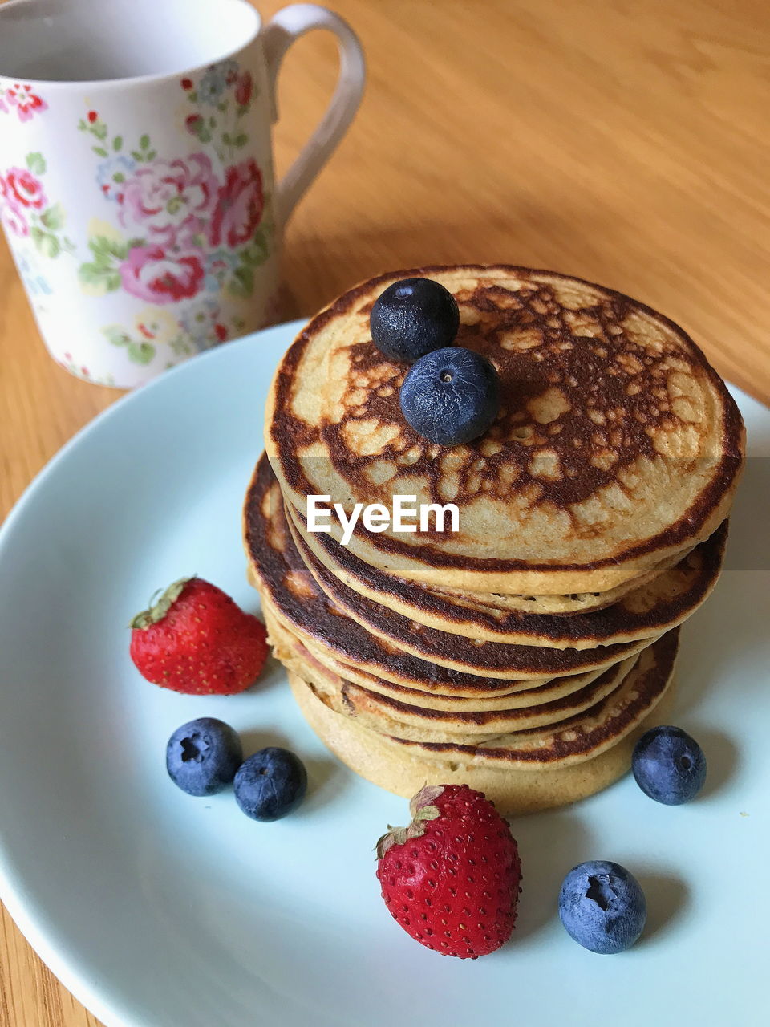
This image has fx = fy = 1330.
Next, the distance between the green strawberry stem @ x=418, y=820 and the stack of pancakes @ x=524, y=553. About 55 millimetres apart.
How far does the camera sit from the stack of pancakes? Estimated at 247 millimetres.
How far away does the surface at x=459, y=541 sit from the point where this was shot? I'd estimate 249 millimetres.
Does the gap between the lens and the strawberry @ x=451, y=873 exceed 590 millimetres? no
I'd like to know the distance between the top pancake @ x=549, y=446 and the strawberry @ x=451, y=873. About 83 millimetres apart.
Can you tell how far the blueberry @ x=451, y=395 is from the camera? 247 millimetres.
What is the depth value of the top pancake @ x=549, y=446? Roughly 261 millimetres.
